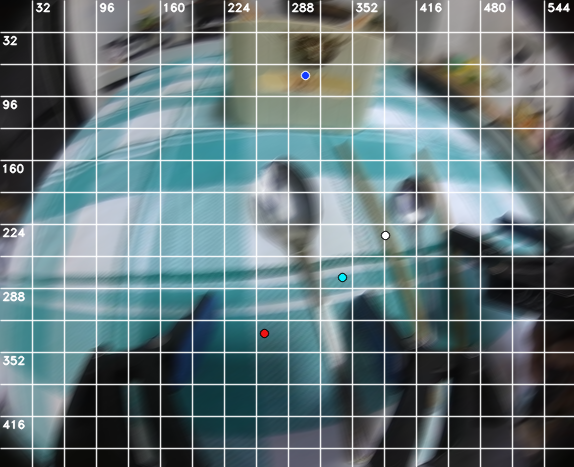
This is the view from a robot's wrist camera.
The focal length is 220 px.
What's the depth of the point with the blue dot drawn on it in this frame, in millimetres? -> ~166 millimeters
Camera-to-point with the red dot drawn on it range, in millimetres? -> ~110 millimeters
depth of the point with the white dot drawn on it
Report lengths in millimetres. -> ~145 millimeters
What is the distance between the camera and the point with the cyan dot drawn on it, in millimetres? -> ~130 millimeters
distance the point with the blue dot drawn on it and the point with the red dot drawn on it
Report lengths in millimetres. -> ~211 millimeters
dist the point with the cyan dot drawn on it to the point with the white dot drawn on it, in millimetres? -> ~46 millimeters
